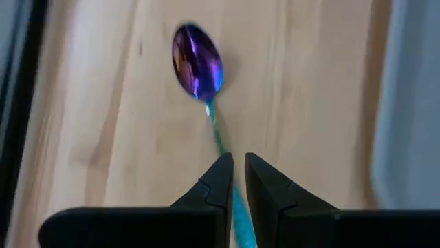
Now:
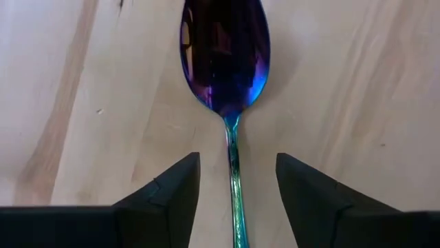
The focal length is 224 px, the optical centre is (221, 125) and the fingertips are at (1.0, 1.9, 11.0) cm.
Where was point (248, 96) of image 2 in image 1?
[214, 86]
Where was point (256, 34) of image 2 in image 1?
[211, 52]
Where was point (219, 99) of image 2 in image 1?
[199, 91]
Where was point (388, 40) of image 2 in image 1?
[285, 43]
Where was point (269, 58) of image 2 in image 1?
[221, 63]
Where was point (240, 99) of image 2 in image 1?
[211, 88]
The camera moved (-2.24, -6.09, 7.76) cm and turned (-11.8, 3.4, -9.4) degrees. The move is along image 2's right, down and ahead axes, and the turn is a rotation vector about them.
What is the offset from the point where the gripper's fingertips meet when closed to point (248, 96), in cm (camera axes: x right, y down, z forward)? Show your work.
Same point in image 1: (214, 86)
Lens distortion: small
Corrected for the turn = (214, 86) rotated by (11.8, -3.4, 9.4) degrees = (211, 34)
Shift in y = 34 - 96 = -62 px
Pixels from centre = 34 - 125 = -91 px
Depth = (focal length × move down - pixels from centre × move ahead) / shift = (224 × (-6.09) - (-91) × 7.76) / (-62) = (-1364.16 - (-706.16)) / (-62) = -658 / (-62) = 10.6 cm
Right of the camera = (x - centre x) × depth / focal length = (248 - 221) × 10.6 / 224 = 1.3 cm
Down from the camera = (y - centre y) × depth / focal length = (96 - 125) × 10.6 / 224 = -1.4 cm
Offset = (right, down, depth) - fingertips = (1.3, -1.4, 10.6) - (1.0, 1.9, 11.0) = (0.3, -3.3, -0.4) cm
Between the fingers? no
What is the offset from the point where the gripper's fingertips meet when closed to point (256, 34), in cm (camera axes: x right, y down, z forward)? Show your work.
Same point in image 1: (211, 52)
Lens distortion: small
Corrected for the turn = (211, 52) rotated by (11.8, -3.4, 9.4) degrees = (213, -6)
Shift in x = 213 - 256 = -43 px
Pixels from centre = 213 - 221 = -8 px
Depth = (focal length × move right - pixels from centre × move ahead) / shift = (224 × (-2.24) - (-8) × 7.76) / (-43) = (-501.76 - (-62.08)) / (-43) = -439.68 / (-43) = 10.2 cm
Right of the camera = (x - centre x) × depth / focal length = (256 - 221) × 10.2 / 224 = 1.6 cm
Down from the camera = (y - centre y) × depth / focal length = (34 - 125) × 10.2 / 224 = -4.1 cm
Offset = (right, down, depth) - fingertips = (1.6, -4.1, 10.2) - (1.0, 1.9, 11.0) = (0.6, -6.0, -0.8) cm
Between the fingers? no
